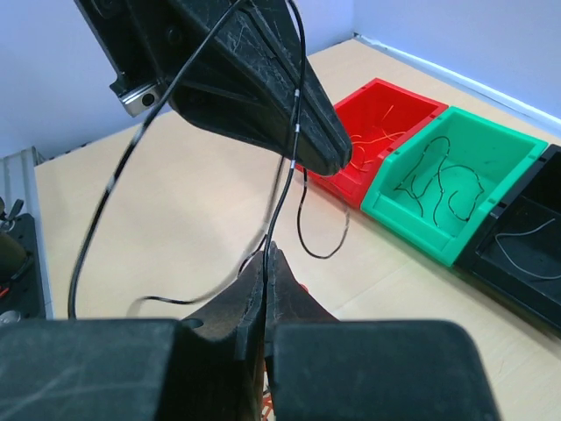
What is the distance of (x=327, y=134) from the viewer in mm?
133

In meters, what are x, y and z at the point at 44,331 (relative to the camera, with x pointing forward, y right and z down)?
(0.033, -0.023, 0.012)

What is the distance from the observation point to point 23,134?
0.62 meters

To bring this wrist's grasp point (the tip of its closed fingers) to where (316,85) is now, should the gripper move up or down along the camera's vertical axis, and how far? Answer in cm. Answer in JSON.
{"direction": "up", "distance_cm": 6.7}

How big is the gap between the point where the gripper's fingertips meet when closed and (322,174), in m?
0.04

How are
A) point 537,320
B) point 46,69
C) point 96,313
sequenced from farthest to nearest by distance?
point 46,69, point 96,313, point 537,320

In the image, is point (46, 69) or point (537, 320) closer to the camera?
point (537, 320)

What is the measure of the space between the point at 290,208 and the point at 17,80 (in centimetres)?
50.7

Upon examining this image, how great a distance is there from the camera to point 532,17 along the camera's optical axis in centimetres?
50.0

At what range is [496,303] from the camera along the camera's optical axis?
0.35m

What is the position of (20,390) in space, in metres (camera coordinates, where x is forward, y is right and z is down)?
(0.031, -0.023, 0.016)

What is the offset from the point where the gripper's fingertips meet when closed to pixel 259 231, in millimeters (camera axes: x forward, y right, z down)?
(297, -24, 5)

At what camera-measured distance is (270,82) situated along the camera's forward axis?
0.12 meters

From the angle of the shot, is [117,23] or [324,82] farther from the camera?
[324,82]

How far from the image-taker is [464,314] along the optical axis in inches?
13.62

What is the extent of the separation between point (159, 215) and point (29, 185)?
0.26 metres

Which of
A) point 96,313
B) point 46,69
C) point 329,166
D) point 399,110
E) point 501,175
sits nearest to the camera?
point 329,166

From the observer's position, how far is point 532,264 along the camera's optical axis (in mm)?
370

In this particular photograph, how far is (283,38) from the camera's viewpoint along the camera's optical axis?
0.407ft

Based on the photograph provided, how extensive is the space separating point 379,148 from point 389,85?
0.09m

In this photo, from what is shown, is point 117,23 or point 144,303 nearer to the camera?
point 117,23

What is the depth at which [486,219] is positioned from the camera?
33.0 cm

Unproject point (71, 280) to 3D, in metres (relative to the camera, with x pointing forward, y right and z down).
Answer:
(0.419, -0.258, 0.082)

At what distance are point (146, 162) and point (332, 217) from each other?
1.064 ft

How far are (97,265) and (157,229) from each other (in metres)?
0.09

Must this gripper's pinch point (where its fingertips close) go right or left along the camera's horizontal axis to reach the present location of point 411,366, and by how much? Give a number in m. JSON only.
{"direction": "right", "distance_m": 0.017}

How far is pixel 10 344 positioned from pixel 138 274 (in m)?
0.42
